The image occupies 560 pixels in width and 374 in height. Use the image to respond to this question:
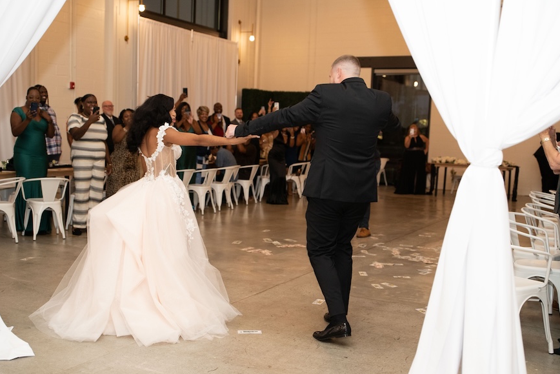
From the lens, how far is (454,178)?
14.6 meters

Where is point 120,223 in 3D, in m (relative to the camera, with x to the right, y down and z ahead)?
(-1.04, 0.24, 4.10)

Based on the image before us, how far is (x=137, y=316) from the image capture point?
394 centimetres

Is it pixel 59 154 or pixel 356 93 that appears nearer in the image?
pixel 356 93

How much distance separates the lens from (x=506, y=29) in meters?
2.54

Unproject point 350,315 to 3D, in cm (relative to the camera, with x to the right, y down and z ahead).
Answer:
(53, 96, 469)

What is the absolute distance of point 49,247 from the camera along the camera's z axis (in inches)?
264

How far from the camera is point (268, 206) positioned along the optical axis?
11.2 meters

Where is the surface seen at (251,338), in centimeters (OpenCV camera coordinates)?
(-18, 97, 401)

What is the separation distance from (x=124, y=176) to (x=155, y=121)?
3.45 m

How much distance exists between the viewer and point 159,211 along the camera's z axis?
425 cm

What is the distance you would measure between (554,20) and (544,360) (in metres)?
2.24

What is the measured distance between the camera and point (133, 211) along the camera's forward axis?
165 inches

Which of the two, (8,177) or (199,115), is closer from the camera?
(8,177)

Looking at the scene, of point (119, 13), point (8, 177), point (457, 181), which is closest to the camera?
point (8, 177)

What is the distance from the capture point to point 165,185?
439cm

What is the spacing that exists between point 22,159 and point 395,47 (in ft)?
36.2

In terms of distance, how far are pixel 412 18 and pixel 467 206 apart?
830 mm

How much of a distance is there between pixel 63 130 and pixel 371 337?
8.52 metres

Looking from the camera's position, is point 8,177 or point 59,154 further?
point 59,154

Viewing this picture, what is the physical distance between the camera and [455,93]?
2.63 m

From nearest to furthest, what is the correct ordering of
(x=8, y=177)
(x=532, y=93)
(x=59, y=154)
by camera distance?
(x=532, y=93) < (x=8, y=177) < (x=59, y=154)

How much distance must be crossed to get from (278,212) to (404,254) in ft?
11.4
